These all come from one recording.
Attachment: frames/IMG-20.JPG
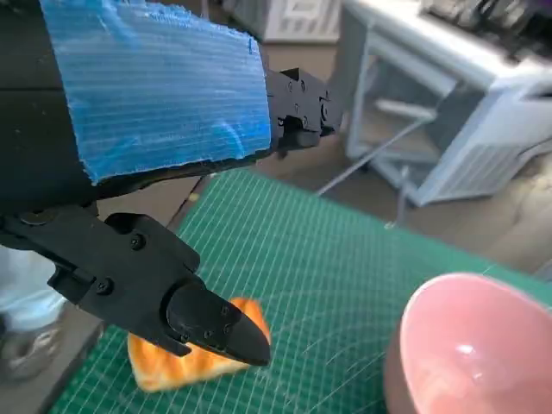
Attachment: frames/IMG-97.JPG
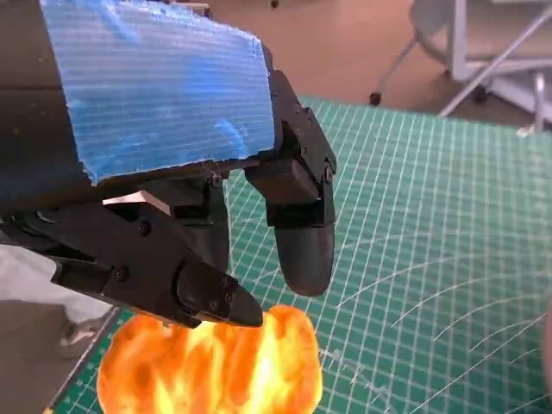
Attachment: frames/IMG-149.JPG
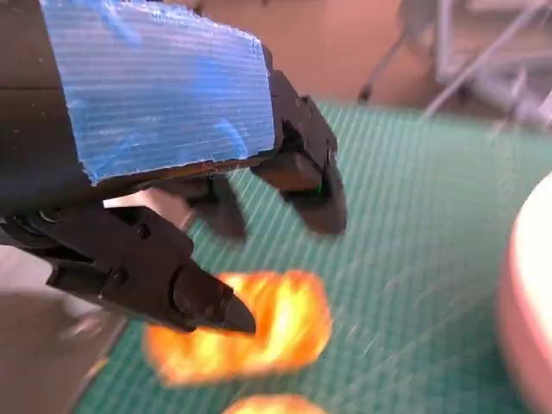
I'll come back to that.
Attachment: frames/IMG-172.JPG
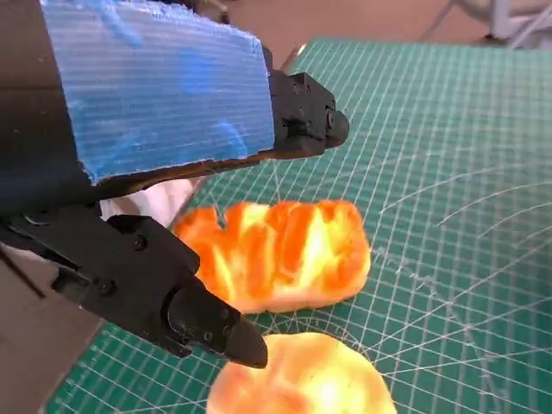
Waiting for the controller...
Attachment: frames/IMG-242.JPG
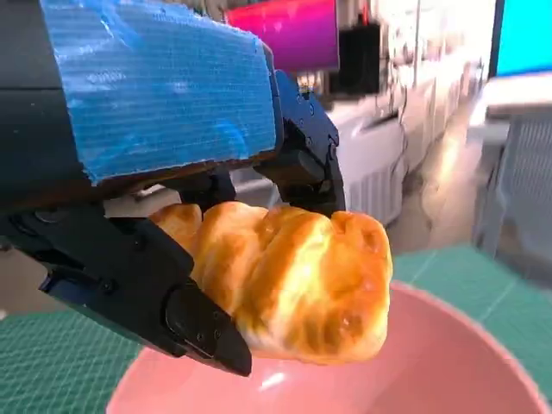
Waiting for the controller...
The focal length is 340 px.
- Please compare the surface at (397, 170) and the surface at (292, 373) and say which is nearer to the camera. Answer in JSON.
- {"value": "surface at (292, 373)"}
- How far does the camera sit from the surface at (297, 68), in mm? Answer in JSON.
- {"value_mm": 1351}
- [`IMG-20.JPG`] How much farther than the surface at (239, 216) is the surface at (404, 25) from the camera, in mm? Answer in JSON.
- {"value_mm": 698}
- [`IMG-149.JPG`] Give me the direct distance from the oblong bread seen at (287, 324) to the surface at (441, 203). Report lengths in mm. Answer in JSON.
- {"value_mm": 191}
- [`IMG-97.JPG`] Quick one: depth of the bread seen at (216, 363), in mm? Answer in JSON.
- {"value_mm": 161}
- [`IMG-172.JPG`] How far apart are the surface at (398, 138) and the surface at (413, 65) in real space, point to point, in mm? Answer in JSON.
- {"value_mm": 112}
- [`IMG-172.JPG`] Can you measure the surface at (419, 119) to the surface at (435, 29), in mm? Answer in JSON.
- {"value_mm": 1548}
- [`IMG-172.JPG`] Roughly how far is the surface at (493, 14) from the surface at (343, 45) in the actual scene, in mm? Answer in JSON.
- {"value_mm": 807}
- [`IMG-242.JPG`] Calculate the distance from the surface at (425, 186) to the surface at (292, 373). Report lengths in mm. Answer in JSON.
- {"value_mm": 2119}
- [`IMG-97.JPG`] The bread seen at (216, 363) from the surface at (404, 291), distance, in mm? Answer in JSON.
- {"value_mm": 132}
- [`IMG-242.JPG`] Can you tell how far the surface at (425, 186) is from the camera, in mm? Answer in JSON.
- {"value_mm": 2130}
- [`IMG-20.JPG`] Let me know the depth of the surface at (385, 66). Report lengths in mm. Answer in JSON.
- {"value_mm": 1267}
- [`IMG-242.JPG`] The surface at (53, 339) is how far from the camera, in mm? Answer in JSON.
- {"value_mm": 354}
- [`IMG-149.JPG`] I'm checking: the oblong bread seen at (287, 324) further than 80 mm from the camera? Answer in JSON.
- {"value": true}
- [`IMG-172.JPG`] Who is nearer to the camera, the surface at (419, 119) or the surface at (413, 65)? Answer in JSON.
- {"value": "surface at (419, 119)"}
